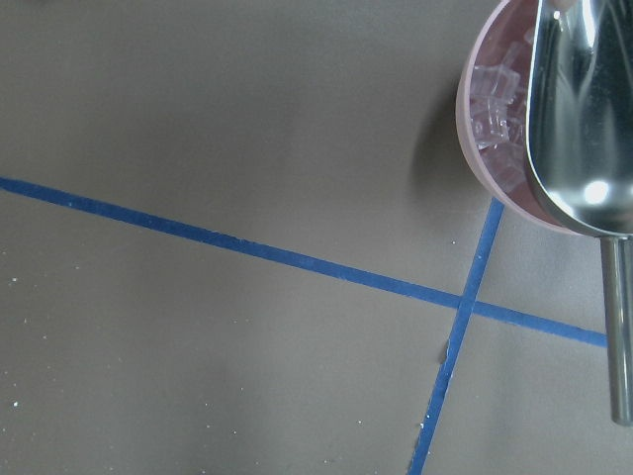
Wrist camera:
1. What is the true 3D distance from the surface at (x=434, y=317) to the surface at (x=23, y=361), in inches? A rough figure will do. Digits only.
12
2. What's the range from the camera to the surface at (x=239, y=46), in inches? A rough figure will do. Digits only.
12
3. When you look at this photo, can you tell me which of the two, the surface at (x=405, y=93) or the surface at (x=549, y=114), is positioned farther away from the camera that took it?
surface at (x=405, y=93)
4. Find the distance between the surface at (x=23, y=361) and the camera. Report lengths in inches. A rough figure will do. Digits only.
13
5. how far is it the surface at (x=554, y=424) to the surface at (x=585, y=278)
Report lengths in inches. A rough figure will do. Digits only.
4
